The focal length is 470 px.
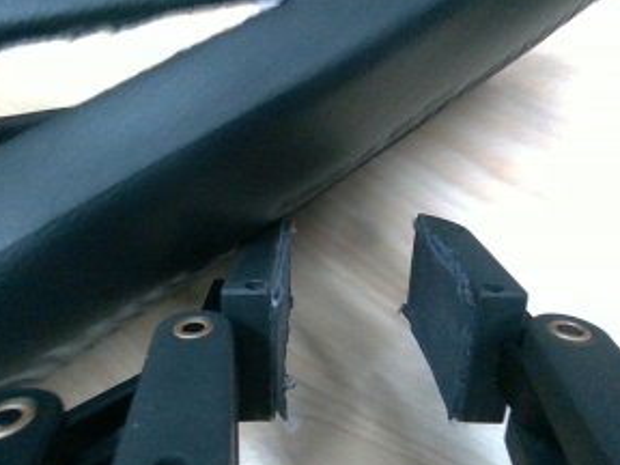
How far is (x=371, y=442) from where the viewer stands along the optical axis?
124 mm

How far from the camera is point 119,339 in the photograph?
0.14m

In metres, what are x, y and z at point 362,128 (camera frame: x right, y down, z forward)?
(0.011, -0.022, 0.101)

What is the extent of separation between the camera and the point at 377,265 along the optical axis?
0.15m

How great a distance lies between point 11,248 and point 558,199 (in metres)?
0.16

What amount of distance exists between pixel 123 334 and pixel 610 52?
0.21 m

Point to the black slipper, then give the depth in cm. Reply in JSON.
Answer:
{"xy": [173, 171], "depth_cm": 7.4}

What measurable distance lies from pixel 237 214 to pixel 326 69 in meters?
0.03

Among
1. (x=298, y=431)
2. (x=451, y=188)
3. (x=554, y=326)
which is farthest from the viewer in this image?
(x=451, y=188)

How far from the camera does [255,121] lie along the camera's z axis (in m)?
0.08

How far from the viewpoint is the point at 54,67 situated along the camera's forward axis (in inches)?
8.21

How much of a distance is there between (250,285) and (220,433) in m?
0.03

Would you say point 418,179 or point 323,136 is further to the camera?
point 418,179

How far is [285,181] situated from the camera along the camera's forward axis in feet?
0.33

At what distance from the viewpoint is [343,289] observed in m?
0.15

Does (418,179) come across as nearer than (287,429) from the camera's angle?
No

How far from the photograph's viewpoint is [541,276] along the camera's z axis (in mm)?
145

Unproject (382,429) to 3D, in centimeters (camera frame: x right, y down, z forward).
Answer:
(1.9, 5.3, 12.6)
